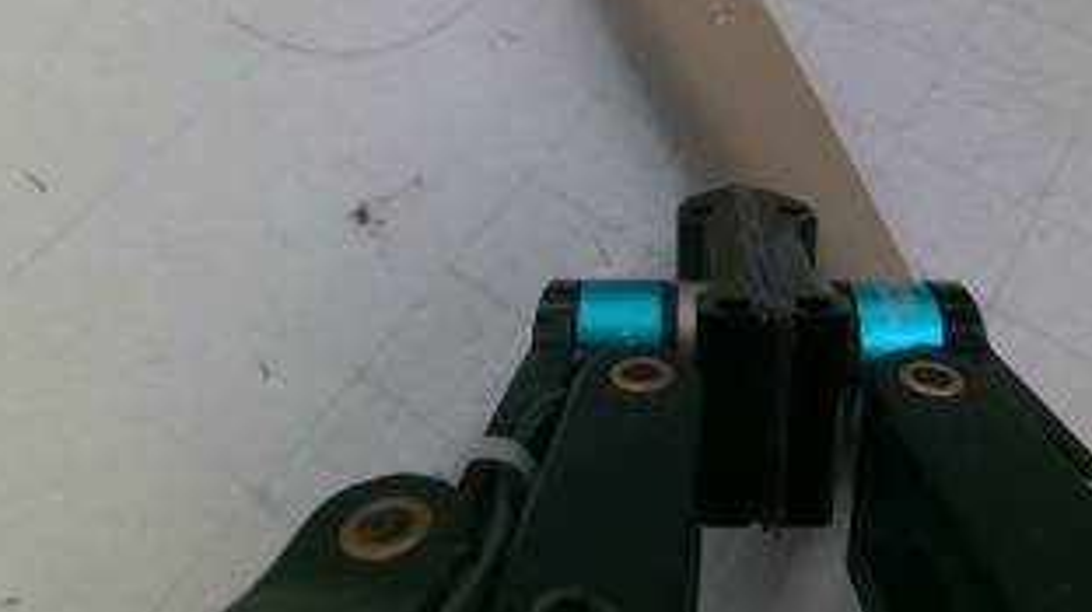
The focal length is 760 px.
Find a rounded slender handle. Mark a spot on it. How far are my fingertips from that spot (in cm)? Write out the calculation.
Where the fingertips would meet: pixel (734, 262), depth ≈ 11.2 cm
Rounded slender handle: pixel (705, 36), depth ≈ 10.5 cm
Ahead = object depth - fingertip depth = 10.5 - 11.2 = -0.7 cm
Right of the fingertips ≈ -0.5 cm
Down from the fingertips ≈ -3.2 cm
Total distance = √(ahead² + right² + down²) = √((-0.7)² + (-0.5)² + (-3.2)²) = 3.3 cm
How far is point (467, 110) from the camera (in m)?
0.131
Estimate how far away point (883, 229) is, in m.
0.098
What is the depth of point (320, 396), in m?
0.107
